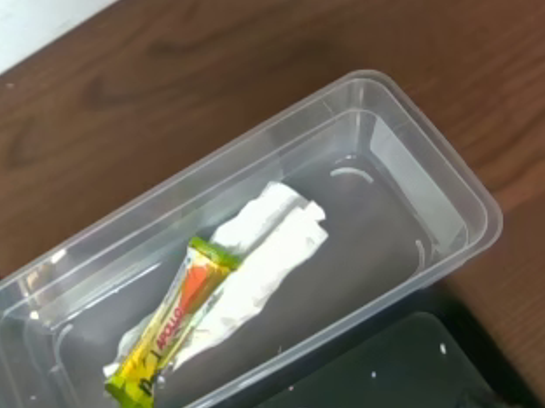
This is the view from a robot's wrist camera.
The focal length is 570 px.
Of point (179, 121) and point (194, 307), which sits deeper in the scene?
Answer: point (179, 121)
Say which is more distant from the camera: point (67, 297) or point (299, 79).
Answer: point (299, 79)
how far is it point (179, 121) to point (194, 47)
[centimetres] Number only.
Answer: 7.4
Find the distance between point (194, 47) and the camera. [centimetres] Number only.
Answer: 51.3
Which lies at a shorter distance from the camera: point (46, 335) or point (441, 51)?
Answer: point (46, 335)
